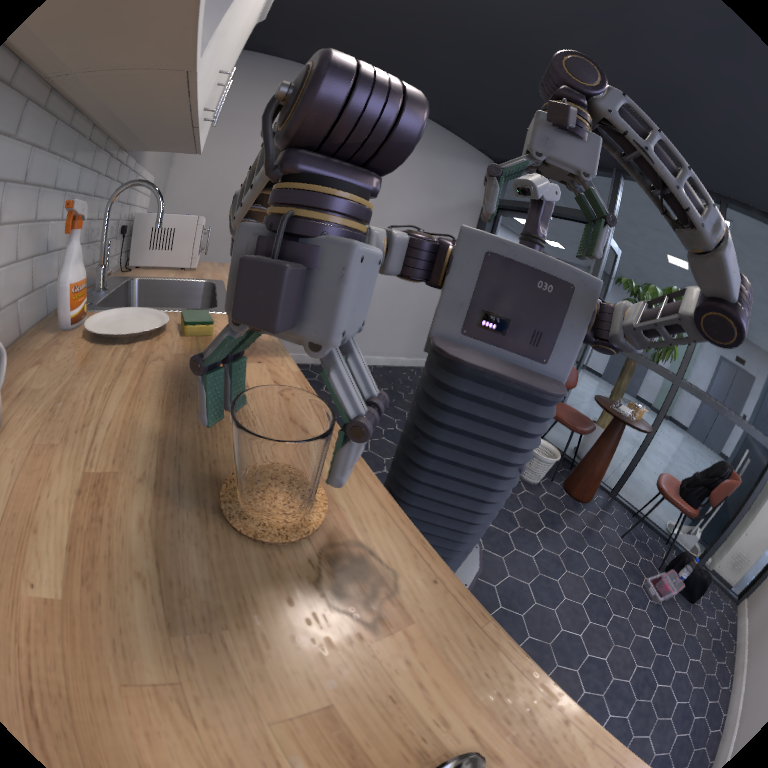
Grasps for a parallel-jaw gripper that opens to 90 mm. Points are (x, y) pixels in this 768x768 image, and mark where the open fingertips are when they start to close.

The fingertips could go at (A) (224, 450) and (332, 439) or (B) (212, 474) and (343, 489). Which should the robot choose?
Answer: A

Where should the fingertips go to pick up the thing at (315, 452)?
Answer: [[223, 439], [336, 452]]

